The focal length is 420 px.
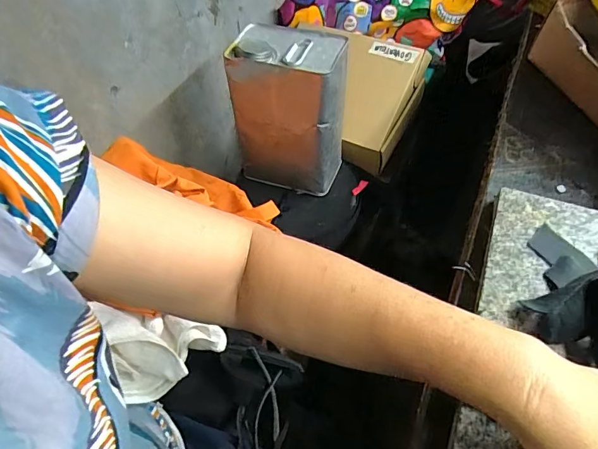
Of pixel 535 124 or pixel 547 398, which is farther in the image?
pixel 535 124

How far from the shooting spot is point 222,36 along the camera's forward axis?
0.740m

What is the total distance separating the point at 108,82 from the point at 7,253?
17.00 inches

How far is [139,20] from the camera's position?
1.836ft

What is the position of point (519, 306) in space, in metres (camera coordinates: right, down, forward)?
(0.169, 0.063, 0.322)

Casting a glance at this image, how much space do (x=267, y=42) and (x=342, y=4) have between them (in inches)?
14.83

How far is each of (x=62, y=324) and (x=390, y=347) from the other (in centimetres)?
19.2

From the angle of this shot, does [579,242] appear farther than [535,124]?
No

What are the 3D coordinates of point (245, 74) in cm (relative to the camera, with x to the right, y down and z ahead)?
(-7.3, -20.6, 57.6)

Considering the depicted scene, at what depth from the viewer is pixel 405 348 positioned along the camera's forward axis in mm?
252

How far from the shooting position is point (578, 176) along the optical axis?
43.9cm

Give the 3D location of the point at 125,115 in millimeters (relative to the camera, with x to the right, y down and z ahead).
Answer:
(-249, -156, 602)

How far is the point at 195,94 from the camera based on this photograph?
726 millimetres

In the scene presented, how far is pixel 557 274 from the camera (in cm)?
34.2

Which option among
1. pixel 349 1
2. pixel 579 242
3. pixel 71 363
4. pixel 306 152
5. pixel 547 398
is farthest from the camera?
pixel 349 1

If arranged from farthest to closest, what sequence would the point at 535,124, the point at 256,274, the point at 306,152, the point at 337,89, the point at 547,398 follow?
1. the point at 306,152
2. the point at 337,89
3. the point at 535,124
4. the point at 256,274
5. the point at 547,398

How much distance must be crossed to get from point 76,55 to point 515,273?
0.531 m

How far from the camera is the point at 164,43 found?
2.041 feet

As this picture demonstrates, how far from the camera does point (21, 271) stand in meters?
0.204

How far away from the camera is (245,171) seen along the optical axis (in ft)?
2.406

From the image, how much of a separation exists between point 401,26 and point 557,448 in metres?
0.853

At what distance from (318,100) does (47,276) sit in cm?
43.0

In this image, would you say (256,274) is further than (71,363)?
Yes
